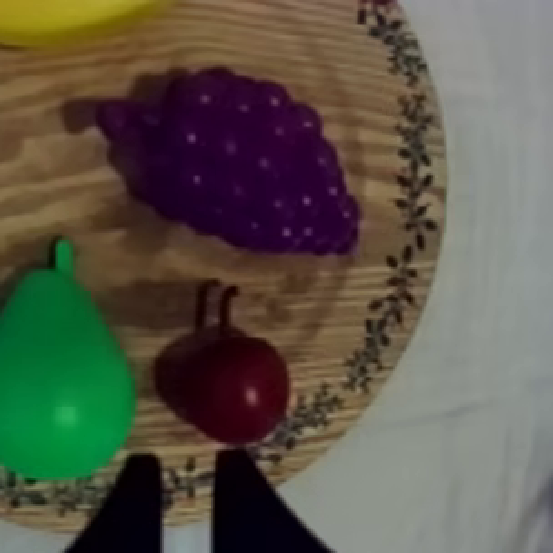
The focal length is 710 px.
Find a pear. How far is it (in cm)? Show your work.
Position in the image: (48, 381)
Opposite edges: (5, 306), (89, 473)
Apparent span = √((89 − 5)² + (473 − 306)²) = 187 px
Real span ≈ 7.8 cm
Depth = focal length × real span ÷ apparent span = 710 × 7.8 ÷ 187 = 29.6 cm
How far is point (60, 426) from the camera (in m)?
0.28
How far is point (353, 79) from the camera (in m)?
0.34
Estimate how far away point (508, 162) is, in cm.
38.7
